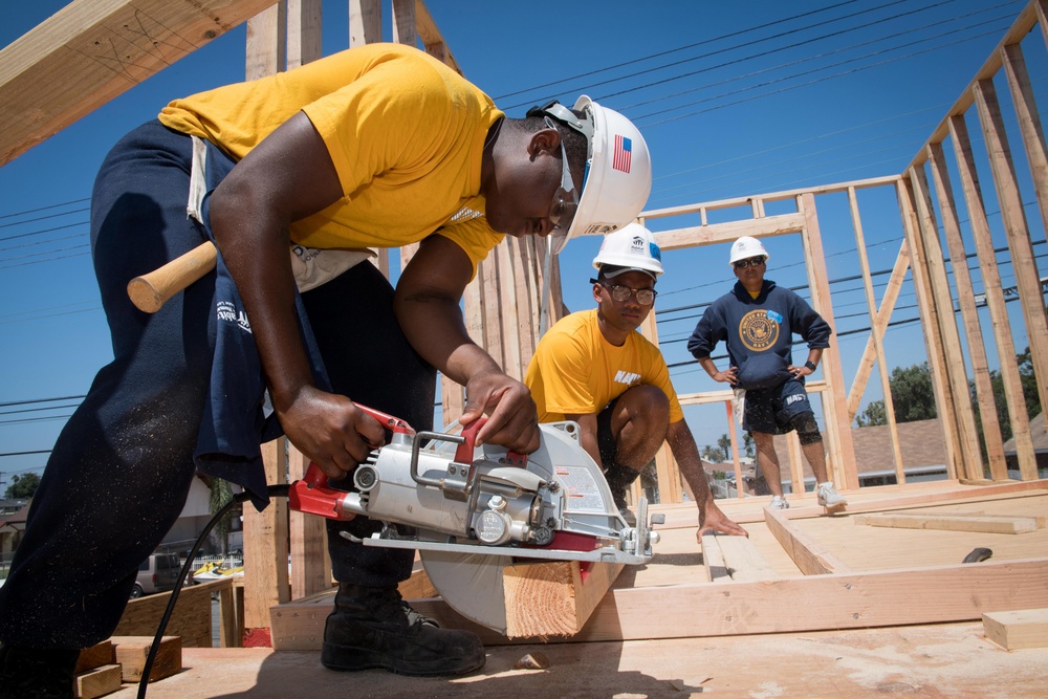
<question>Say the depth of the cut wood block near column 553, row 596. Answer in meters. Roughly is fine. Just the number.</question>
<answer>1.3</answer>
<question>What's the difference between how far the white hard hat near column 604, row 170 is and how far the spot at pixel column 82, row 564 is from the camera in meters? Roughly is fine. Just the number.</question>
<answer>0.4</answer>
<question>Work out how far the brown work boot near column 394, row 637 is from the camera's viewpoint. Answer in meters. Roughly is fine. Just the number.</question>
<answer>1.5</answer>
<question>The spot at pixel column 1005, row 576 vs the circular saw near column 484, row 509, which is nearer the lens?</question>
<answer>circular saw near column 484, row 509</answer>
<question>How far are the circular saw near column 484, row 509 and the cut wood block near column 553, row 596 from each other in meters? Roughly is fine. Just the number.</question>
<answer>0.2</answer>
